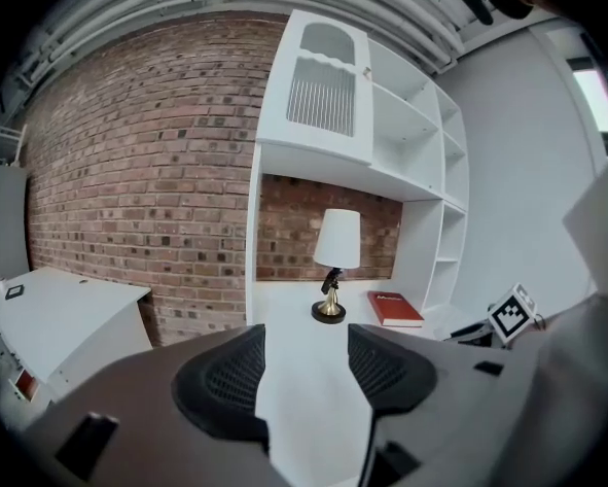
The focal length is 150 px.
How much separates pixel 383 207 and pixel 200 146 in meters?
0.93

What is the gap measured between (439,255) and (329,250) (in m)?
0.76

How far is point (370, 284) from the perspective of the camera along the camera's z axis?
740 mm

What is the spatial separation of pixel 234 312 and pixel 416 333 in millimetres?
776

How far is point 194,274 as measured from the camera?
608 millimetres

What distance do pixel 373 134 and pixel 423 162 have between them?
271 mm

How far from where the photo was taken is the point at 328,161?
0.40 meters

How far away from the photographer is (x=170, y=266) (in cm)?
57.4

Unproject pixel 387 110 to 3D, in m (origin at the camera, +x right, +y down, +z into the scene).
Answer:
(0.328, -0.534, 0.466)

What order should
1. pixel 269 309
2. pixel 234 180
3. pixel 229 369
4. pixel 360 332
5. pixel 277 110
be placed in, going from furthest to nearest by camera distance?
pixel 234 180 > pixel 269 309 > pixel 277 110 > pixel 360 332 > pixel 229 369

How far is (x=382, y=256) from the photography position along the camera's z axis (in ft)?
2.73

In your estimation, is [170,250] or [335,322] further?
[170,250]

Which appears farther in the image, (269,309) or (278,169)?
(269,309)

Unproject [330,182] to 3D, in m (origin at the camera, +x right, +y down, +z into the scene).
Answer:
(0.108, -0.249, 0.609)

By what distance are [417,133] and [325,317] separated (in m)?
0.90

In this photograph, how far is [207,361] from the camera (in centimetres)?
4.5

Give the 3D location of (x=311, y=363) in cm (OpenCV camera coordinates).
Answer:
(1.6, 29.4, 32.2)

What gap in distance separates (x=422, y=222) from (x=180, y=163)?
3.591 ft

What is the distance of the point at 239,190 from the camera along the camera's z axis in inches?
23.84

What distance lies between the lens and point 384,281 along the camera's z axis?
29.94 inches

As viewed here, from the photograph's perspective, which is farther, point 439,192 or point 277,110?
point 439,192

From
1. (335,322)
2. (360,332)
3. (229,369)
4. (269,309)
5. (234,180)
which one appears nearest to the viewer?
(229,369)

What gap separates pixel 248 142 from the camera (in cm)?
58.0
